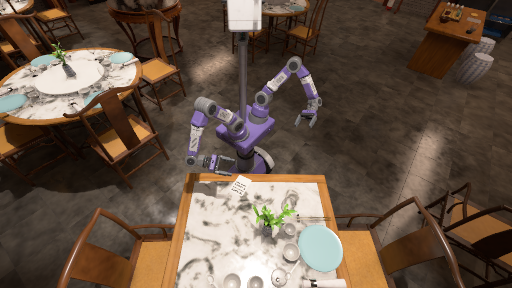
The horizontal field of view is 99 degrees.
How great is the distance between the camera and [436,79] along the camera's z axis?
3.913 metres

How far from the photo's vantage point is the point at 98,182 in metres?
2.331

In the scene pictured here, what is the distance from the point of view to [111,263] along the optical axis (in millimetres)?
1203

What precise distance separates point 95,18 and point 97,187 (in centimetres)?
463.5

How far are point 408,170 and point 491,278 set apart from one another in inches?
44.15

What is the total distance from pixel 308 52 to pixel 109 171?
3886mm

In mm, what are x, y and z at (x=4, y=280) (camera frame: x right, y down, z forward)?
(-1983, 1076, 1744)

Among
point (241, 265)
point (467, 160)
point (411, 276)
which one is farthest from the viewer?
point (467, 160)

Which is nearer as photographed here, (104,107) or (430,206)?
(104,107)

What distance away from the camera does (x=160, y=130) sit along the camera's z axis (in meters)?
2.847

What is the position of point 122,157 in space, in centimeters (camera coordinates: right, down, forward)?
(-121.4, 12.3, 201.2)

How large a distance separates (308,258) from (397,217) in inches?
58.86

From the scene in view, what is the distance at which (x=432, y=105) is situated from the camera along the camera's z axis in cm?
342.6

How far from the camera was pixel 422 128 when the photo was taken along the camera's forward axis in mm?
3080

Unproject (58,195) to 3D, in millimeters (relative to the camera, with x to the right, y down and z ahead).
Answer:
(-1981, 517, 2219)

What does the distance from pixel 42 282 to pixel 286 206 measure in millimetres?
2087

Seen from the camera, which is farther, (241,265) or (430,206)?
(430,206)

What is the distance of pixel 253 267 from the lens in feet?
3.971

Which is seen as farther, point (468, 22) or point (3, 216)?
point (468, 22)

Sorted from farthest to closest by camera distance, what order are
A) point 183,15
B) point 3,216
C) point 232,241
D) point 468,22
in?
point 183,15, point 468,22, point 3,216, point 232,241

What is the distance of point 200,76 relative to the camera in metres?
3.665

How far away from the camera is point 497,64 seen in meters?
4.363

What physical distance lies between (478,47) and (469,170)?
2.904 m
